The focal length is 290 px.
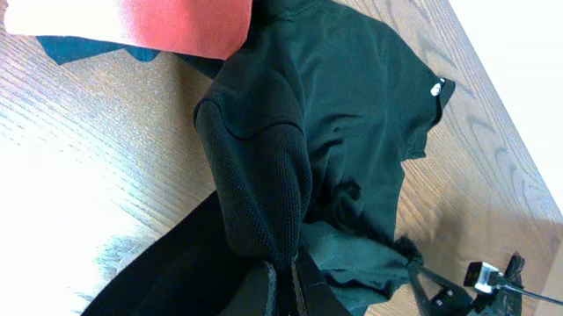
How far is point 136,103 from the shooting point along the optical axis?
0.868 ft

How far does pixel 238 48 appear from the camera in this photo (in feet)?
0.75

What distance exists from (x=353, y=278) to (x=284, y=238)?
0.36 metres

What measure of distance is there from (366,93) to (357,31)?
80 millimetres

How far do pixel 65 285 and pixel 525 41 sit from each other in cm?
70.7

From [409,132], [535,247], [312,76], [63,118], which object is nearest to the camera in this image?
[63,118]

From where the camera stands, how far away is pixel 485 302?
379mm

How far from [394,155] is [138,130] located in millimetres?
353

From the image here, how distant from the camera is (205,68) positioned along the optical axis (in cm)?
27.8

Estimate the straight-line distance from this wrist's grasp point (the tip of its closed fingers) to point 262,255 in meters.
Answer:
0.007

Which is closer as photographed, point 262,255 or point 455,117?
point 262,255

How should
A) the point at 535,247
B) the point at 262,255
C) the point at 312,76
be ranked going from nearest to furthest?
the point at 262,255 < the point at 312,76 < the point at 535,247

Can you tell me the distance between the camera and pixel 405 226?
48.6cm

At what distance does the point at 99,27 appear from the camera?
0.19 m

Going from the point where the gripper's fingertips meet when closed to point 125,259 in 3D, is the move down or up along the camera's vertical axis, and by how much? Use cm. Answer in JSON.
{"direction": "down", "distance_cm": 6.4}

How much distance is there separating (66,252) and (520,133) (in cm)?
86.3

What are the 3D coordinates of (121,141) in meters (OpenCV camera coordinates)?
(-0.150, -0.016, 0.262)

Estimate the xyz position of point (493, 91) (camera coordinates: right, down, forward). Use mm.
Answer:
(434, -139, 584)

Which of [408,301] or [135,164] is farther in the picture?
[408,301]

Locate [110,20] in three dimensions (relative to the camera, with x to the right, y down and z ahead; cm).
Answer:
(-11.5, -9.2, 18.8)

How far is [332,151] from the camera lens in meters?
0.37

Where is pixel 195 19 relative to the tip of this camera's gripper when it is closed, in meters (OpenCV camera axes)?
(-0.063, -0.134, 0.110)

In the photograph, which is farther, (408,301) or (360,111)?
(408,301)

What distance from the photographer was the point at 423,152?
18.89 inches

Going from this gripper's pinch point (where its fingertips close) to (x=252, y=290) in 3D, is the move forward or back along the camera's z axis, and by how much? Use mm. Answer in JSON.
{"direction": "back", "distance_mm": 32}

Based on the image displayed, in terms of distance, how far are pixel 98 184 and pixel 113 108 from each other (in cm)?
7.1

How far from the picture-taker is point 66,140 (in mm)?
241
